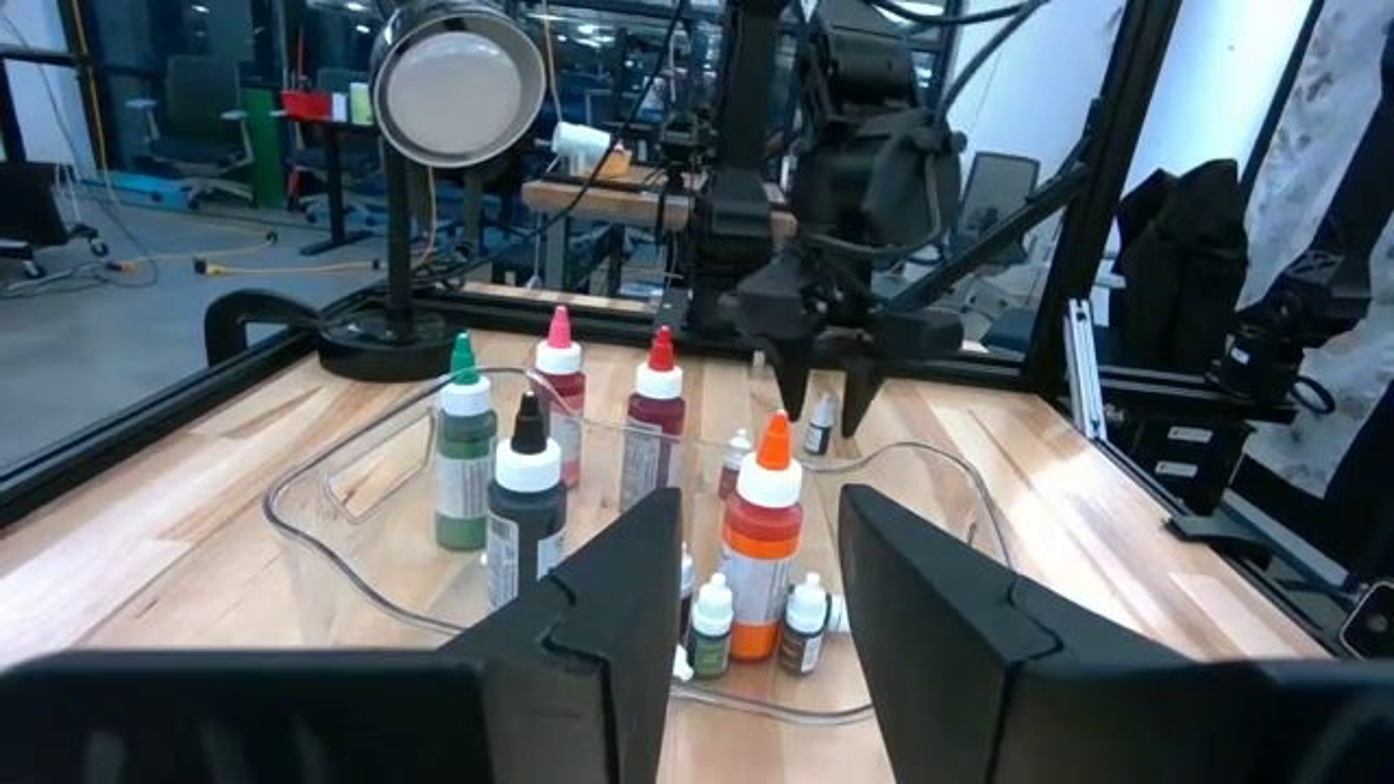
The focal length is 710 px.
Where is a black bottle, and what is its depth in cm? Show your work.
Location: (526, 488)
Edges: (488, 501), (564, 504)
Size in pixels = √((564 - 488)² + (504 - 501)²) = 76 px
Physical size ≈ 2.8 cm
Depth = focal length × physical size / size in pixels = 710 × 2.8 / 76 = 26.2 cm
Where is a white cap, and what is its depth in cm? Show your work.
Location: (806, 610)
Edges: (806, 576), (806, 632)
Size in pixels = 632 - 576 = 56 px
Physical size ≈ 2.6 cm
Depth = focal length × physical size / size in pixels = 710 × 2.6 / 56 = 33.0 cm
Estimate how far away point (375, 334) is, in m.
0.63
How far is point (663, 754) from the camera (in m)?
0.29
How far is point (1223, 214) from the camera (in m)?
2.01
